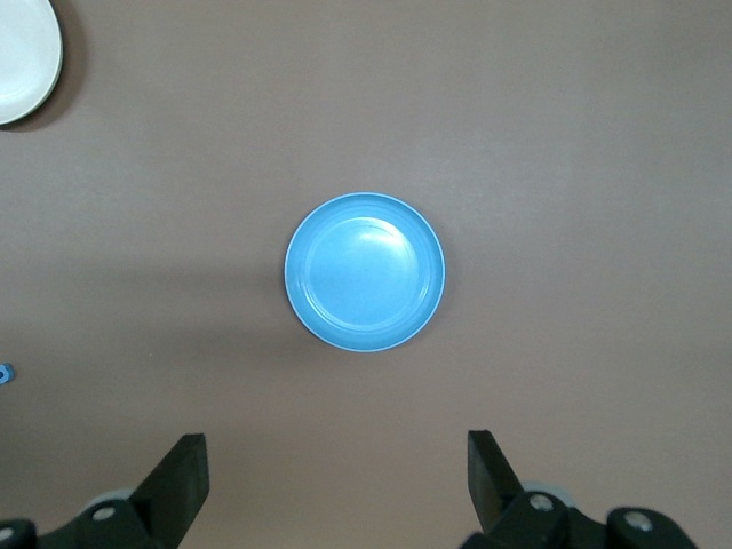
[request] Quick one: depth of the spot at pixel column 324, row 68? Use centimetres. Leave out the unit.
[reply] 54.3
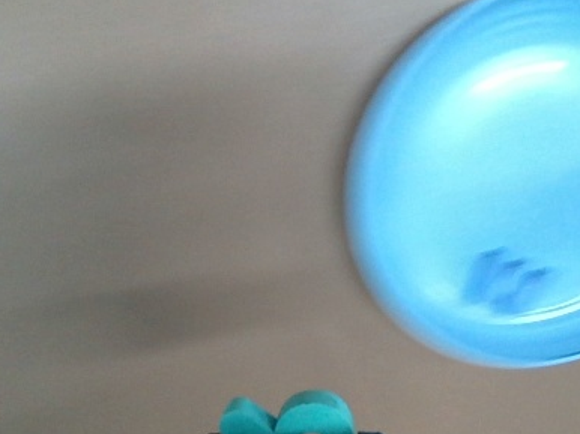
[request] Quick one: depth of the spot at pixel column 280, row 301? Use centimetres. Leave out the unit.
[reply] 32.2
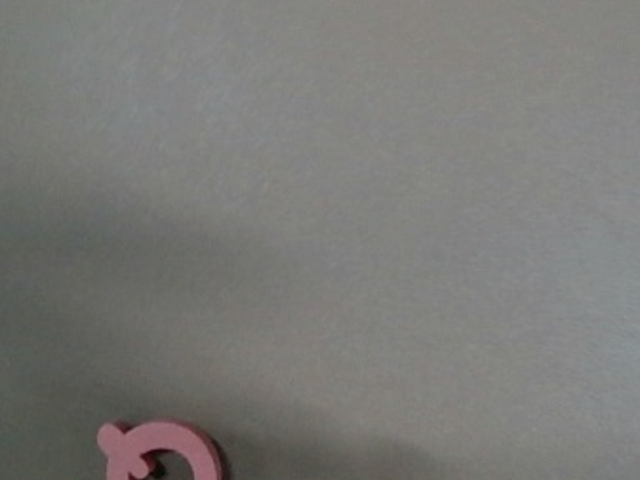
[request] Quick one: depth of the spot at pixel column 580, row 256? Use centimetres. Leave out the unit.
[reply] 21.1
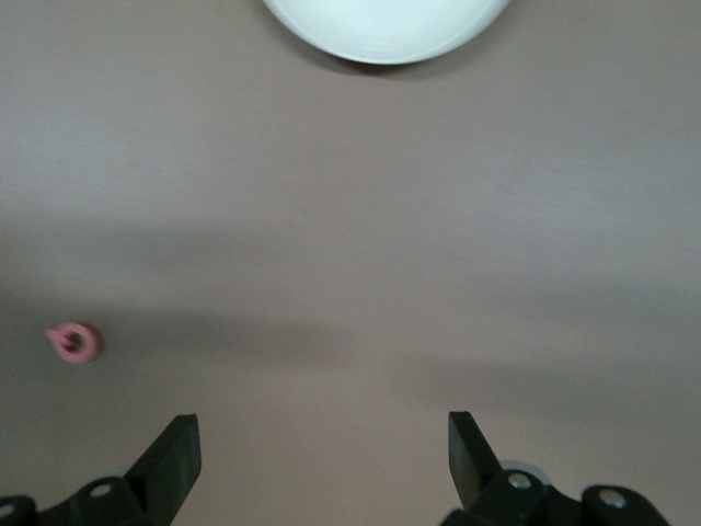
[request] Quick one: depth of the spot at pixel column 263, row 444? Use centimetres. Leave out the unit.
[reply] 35.4
